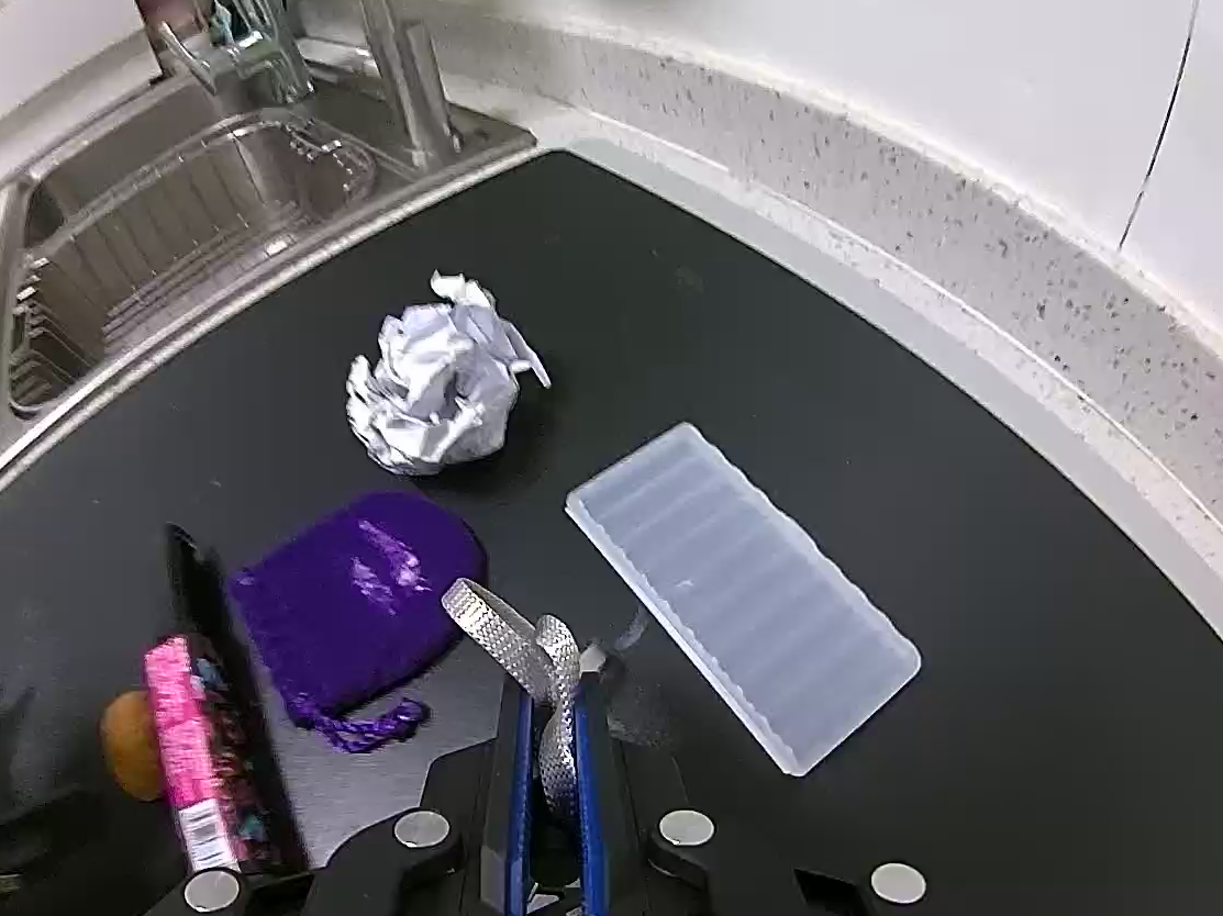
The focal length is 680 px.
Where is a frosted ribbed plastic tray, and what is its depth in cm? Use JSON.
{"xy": [743, 590], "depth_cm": 18.3}
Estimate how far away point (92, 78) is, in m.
0.64
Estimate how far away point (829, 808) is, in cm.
15.7
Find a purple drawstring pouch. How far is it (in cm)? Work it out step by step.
Pixel: (358, 606)
Endpoints: (268, 672), (474, 535)
Size in the image = √((474 − 268)² + (672 − 535)²) = 247 px
Actual size ≈ 7.7 cm
Distance = focal length × actual size ÷ size in the image = 680 × 7.7 ÷ 247 = 21.2 cm
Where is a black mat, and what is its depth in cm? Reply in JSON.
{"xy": [1040, 777], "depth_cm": 14.8}
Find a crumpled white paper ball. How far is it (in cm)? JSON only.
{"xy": [441, 387], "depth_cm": 19.9}
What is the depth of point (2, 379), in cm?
34.8
